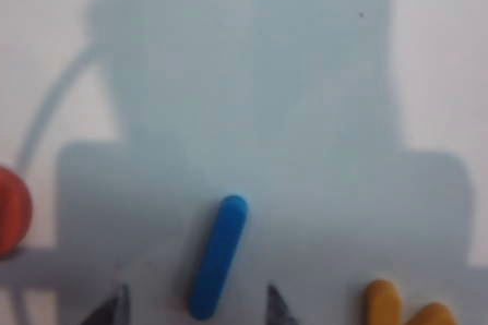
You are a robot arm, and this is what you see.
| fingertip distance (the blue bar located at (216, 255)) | 2.5cm |
